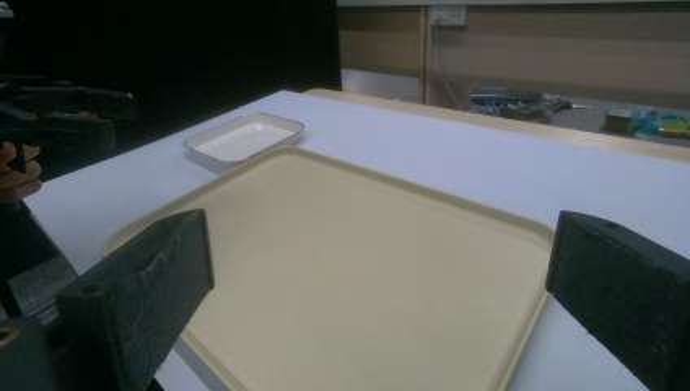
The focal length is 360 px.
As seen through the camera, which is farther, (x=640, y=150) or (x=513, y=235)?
(x=640, y=150)

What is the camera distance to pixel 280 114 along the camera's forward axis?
0.659 meters

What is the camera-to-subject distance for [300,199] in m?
0.416

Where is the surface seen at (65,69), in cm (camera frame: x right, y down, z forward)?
(-45.5, -20.6, 57.4)

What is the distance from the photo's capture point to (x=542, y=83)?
61.64 inches

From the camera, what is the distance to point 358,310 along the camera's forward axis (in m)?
0.279

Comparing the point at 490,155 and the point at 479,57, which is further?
the point at 479,57

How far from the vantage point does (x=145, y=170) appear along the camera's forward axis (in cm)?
52.8

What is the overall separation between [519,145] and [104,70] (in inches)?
26.79

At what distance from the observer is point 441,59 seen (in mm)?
1725

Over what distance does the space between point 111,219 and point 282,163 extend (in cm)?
22.0

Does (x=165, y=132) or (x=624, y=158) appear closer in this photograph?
(x=624, y=158)

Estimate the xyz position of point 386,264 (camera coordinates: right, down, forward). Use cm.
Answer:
(3.7, 6.2, 31.5)

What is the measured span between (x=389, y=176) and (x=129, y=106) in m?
0.284

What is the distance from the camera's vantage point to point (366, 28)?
181.4 centimetres

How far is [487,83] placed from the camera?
1.680 metres

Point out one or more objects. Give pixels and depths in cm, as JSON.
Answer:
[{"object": "tray", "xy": [358, 261], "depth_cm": 32.2}]

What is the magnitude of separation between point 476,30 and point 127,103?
161.4 cm
